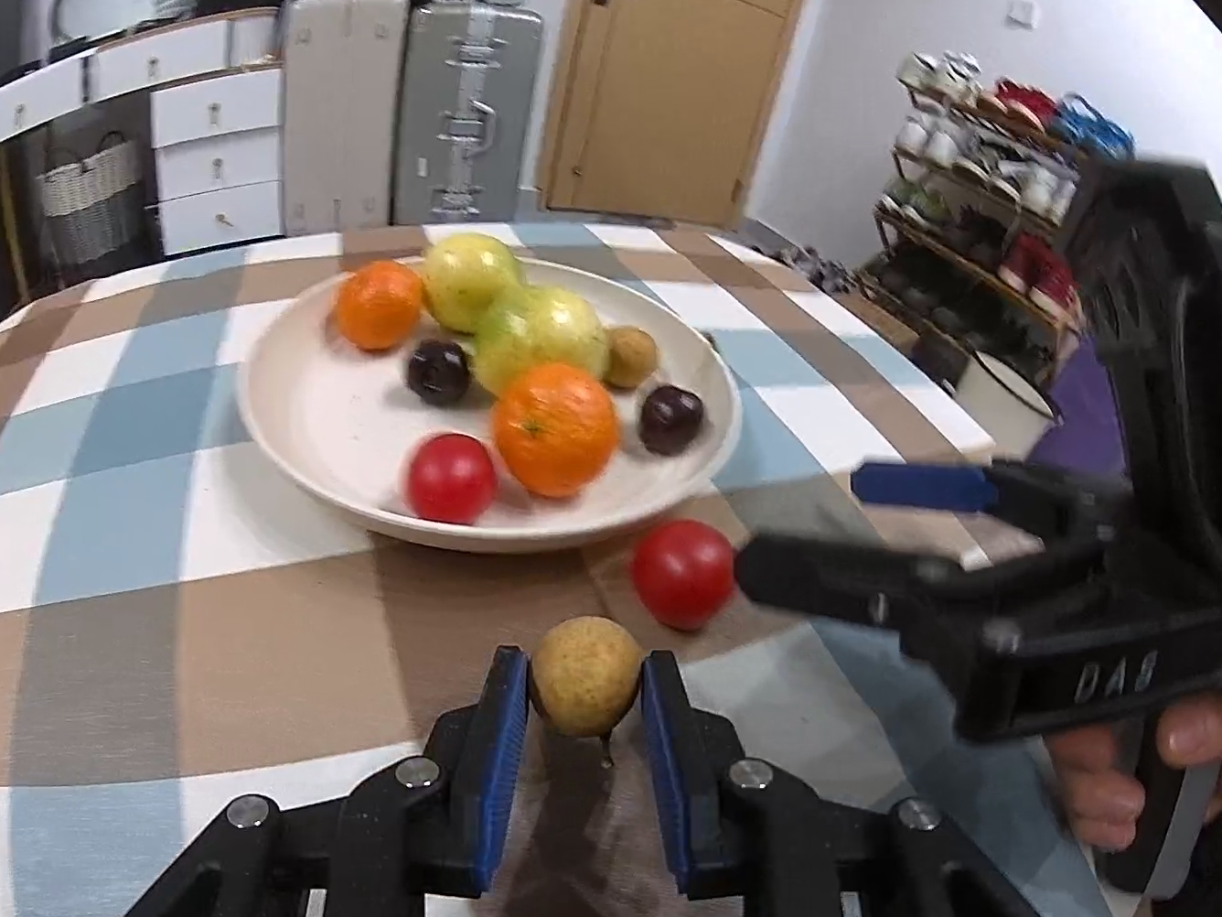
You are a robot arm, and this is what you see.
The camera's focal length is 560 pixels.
From the camera's view, to reach the cream round plate at (332, 410), which way must the small round tan fruit at (586, 663) travel horizontally?
Left.
To bring the red tomato at (682, 559) to the cream round plate at (332, 410), should the robot move it toward the left or the right side of the image?
Left.
Benchmarked against the cream round plate at (332, 410), is the small round tan fruit at (586, 663) farther or closer from the viewer's standpoint?
Closer.
Picture-wise, does getting the red tomato at (682, 559) to the cream round plate at (332, 410) require moving it down or up?
Up.
Does the red tomato at (682, 559) measure narrower than 4 cm? Yes or no?
Yes.
To get the small round tan fruit at (586, 663) onto the cream round plate at (332, 410), is the required image direction down or up?
Up.
